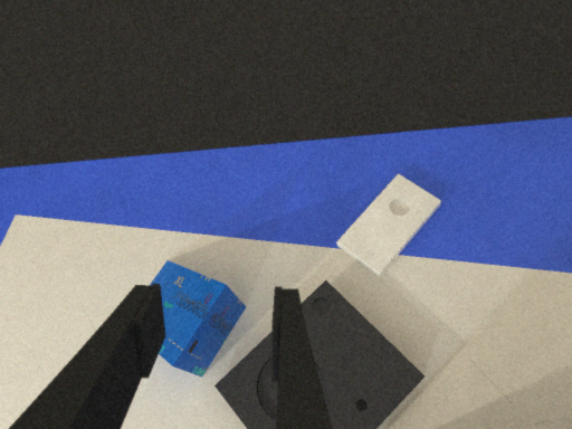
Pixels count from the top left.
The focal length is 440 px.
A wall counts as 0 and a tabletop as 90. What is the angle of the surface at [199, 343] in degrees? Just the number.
0
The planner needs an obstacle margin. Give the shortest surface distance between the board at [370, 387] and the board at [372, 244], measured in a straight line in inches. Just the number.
1.2
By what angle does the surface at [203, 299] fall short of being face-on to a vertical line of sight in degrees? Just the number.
35
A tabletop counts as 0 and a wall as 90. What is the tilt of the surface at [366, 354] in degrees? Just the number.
0
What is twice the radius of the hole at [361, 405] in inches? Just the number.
0.3
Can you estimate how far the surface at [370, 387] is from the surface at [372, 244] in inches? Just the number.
4.0
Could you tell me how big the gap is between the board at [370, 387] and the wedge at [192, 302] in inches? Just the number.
0.6
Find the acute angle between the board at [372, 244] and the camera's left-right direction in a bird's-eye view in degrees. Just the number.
47
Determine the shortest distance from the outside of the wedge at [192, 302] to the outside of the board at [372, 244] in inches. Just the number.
3.3
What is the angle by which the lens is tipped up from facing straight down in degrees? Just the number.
28
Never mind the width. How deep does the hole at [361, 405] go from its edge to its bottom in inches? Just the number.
0.3
